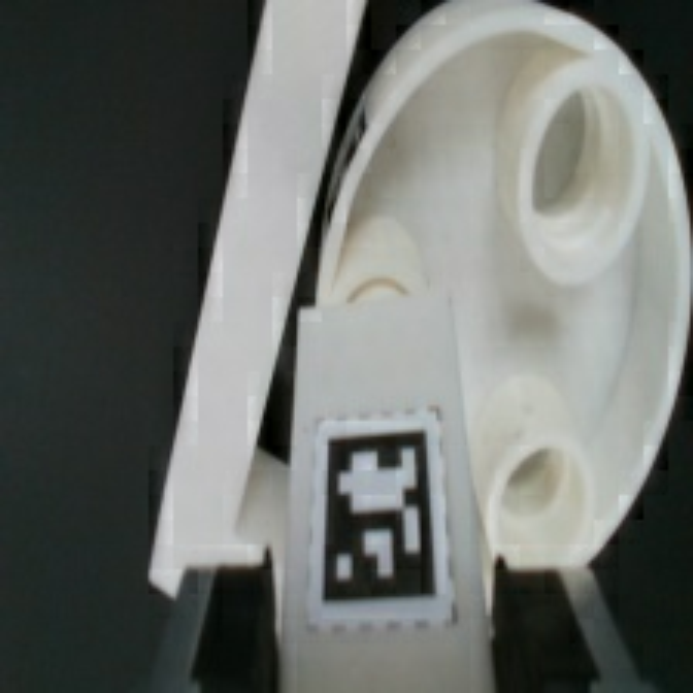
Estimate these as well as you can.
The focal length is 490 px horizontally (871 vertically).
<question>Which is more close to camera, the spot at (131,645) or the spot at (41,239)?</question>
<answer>The spot at (41,239).</answer>
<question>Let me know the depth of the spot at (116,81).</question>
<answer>Around 5.5 inches.</answer>
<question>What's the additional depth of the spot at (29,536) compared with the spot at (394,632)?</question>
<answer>Around 4.1 inches.</answer>
